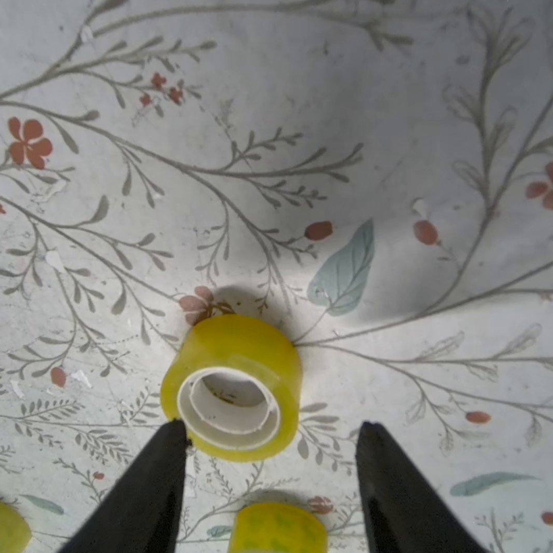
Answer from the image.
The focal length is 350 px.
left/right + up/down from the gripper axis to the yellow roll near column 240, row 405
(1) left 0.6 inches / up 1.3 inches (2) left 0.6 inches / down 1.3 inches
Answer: (2)
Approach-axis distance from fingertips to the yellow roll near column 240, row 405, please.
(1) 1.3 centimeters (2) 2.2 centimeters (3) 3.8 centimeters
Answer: (3)
